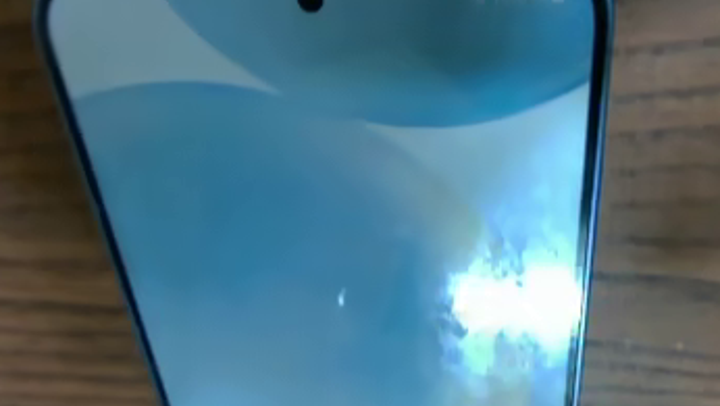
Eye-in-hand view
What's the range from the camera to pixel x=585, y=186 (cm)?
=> 9.3
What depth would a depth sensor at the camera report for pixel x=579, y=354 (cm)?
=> 10.9
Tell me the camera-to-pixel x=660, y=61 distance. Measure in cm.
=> 9.3
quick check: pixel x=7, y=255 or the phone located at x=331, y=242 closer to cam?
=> phone located at x=331, y=242
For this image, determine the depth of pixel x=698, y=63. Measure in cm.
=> 9.3
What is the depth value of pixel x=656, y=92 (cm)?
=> 9.5
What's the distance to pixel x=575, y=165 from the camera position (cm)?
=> 9.3
